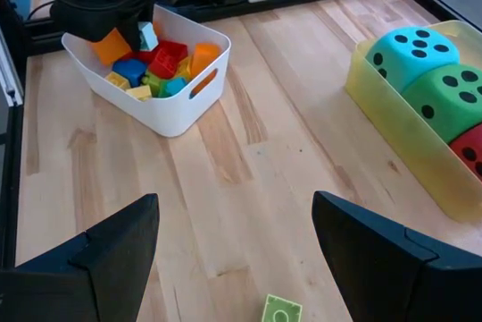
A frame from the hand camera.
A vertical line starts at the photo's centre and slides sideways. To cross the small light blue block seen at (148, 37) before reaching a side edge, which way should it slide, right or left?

left

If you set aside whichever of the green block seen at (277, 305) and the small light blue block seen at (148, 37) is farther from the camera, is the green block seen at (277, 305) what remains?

yes

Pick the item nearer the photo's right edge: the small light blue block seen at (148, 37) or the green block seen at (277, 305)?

the green block

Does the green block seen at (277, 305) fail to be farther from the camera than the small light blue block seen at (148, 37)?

yes

